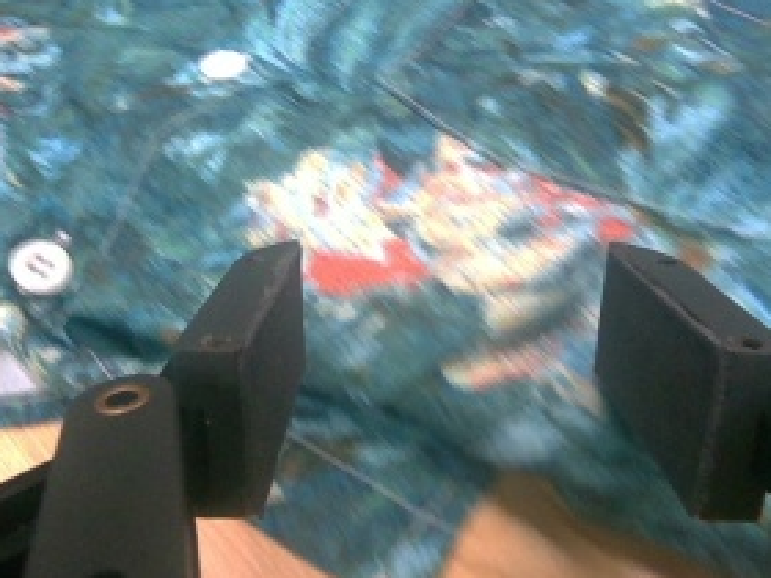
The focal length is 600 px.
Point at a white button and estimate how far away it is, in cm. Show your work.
Position in the image: (39, 265)
Edges: (6, 266), (72, 266)
Apparent size = 72 - 6 = 66 px
Real size ~ 1.7 cm
Depth = focal length * real size / apparent size = 600 * 1.7 / 66 = 15.5 cm
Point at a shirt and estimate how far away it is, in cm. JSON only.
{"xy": [587, 89], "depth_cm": 16.0}
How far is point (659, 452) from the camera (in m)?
0.082
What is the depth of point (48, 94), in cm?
18.8
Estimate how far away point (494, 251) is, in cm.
14.3
